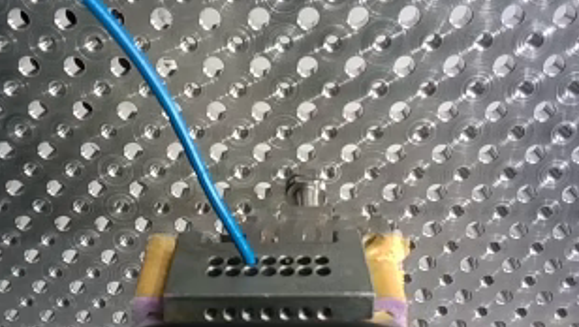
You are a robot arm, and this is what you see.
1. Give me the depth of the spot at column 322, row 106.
around 27.1 centimeters
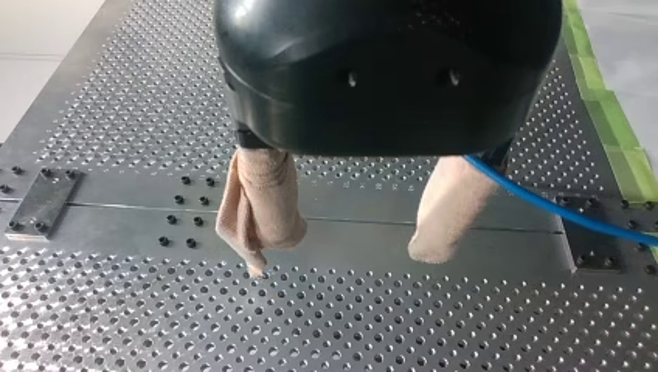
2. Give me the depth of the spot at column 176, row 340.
around 45.2 centimeters
